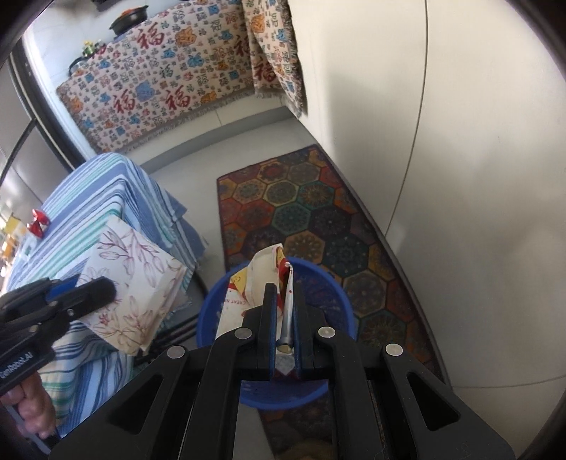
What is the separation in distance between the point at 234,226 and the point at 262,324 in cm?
70.1

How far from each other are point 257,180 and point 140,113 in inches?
27.61

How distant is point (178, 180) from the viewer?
3.275 feet

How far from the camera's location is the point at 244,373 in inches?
2.52

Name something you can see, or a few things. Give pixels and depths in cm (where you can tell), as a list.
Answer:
- blue bin [318,280]: 36.2 cm
- red-and-yellow wrapper [248,294]

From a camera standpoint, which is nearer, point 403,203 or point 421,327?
point 403,203

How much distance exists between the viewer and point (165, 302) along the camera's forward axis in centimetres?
13.8

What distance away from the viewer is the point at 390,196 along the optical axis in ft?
1.42

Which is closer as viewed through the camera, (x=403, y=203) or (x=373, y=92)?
(x=373, y=92)

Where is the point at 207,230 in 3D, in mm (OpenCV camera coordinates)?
(-267, -11, 780)

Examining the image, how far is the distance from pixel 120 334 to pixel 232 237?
63.6 centimetres

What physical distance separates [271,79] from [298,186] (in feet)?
1.74

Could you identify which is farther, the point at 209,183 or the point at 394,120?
the point at 209,183

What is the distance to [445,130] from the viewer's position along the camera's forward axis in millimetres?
204

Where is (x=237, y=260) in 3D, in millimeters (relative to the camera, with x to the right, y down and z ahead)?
(-135, 87, 689)

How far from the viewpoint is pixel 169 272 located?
0.14 m

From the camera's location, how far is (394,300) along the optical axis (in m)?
0.53

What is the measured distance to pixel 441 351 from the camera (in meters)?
0.34
